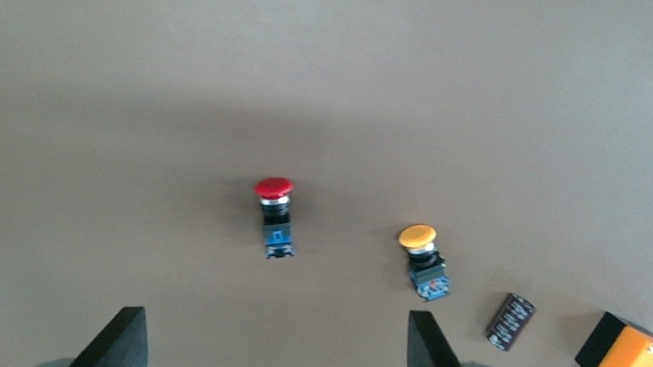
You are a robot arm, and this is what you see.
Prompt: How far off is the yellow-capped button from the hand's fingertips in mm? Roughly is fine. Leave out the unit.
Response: 351

